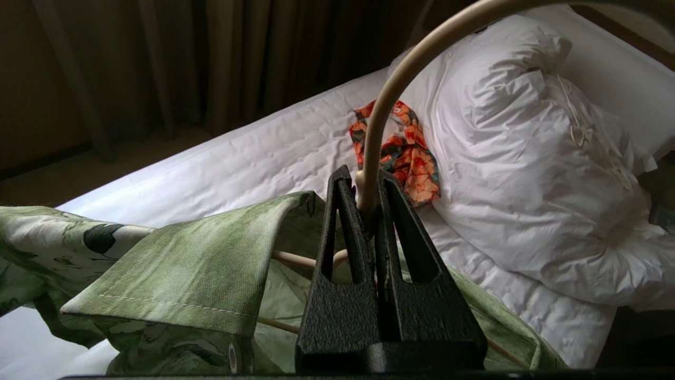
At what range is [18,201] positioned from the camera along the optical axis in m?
1.300

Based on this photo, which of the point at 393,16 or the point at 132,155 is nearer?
the point at 132,155

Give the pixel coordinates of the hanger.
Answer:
(387,101)

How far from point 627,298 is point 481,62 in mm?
783

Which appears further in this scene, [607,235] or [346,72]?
[346,72]

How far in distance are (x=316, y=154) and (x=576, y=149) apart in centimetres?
72.1

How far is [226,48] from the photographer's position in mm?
1531

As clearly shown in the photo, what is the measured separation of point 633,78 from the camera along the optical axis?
104.2cm

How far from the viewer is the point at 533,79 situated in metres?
0.936

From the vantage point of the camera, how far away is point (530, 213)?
90.3cm

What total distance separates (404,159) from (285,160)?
35.6 cm

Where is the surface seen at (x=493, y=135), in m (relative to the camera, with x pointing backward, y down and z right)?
(-0.936, -0.155, 0.426)

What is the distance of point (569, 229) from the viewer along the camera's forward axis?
89.2cm

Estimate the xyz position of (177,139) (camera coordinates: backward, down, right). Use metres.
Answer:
(-1.698, -0.266, -0.808)

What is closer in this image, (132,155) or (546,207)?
(546,207)

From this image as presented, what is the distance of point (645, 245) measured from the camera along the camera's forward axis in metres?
1.014

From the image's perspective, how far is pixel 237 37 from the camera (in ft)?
5.122

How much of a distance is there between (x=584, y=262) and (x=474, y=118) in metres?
0.493
